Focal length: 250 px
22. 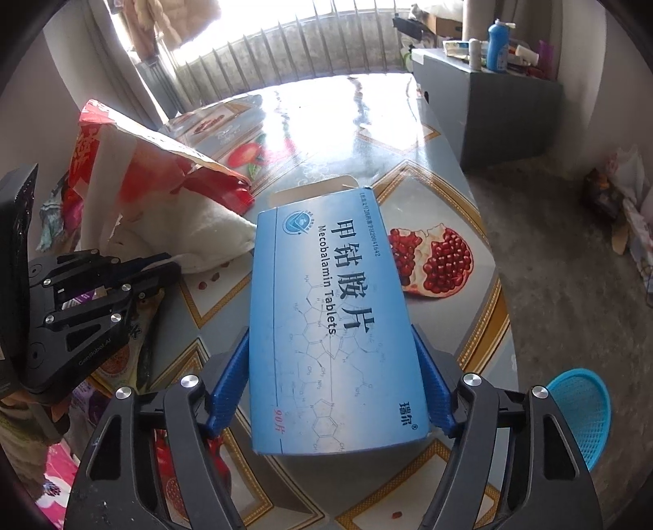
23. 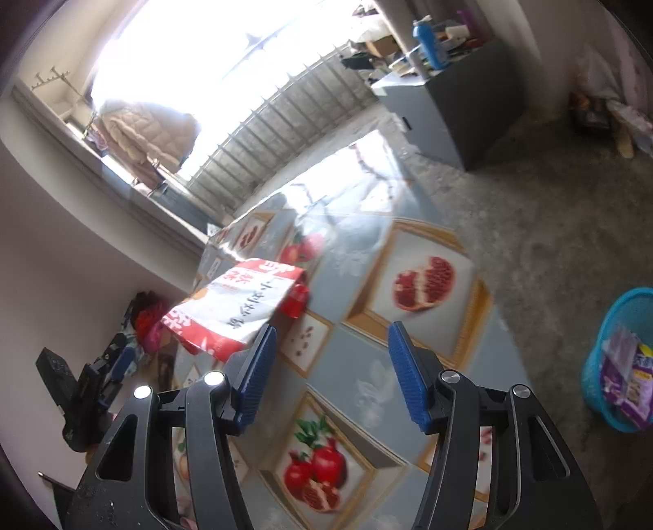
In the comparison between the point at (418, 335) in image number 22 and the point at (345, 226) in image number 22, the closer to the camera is the point at (418, 335) in image number 22.
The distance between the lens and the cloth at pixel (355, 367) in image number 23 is 207mm.
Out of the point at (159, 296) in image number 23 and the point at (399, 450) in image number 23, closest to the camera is the point at (399, 450) in image number 23.
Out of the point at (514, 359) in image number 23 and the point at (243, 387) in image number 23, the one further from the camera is the point at (514, 359) in image number 23.
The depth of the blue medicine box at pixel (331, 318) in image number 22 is 98mm.
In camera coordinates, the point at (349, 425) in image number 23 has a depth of 179mm.
